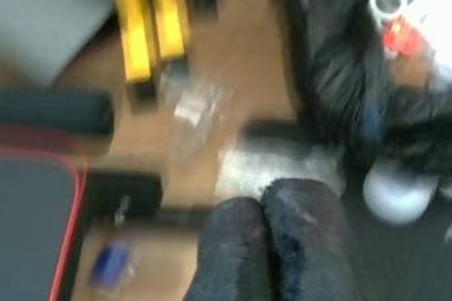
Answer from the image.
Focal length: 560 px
**To slide the white ball toward the centre of the photo, which side of it should you push on, right or left?**
Right.

**If a marble started at the white ball and rolled straight toward the left edge of the photo, would it cross the photo's centre line?**
Yes.

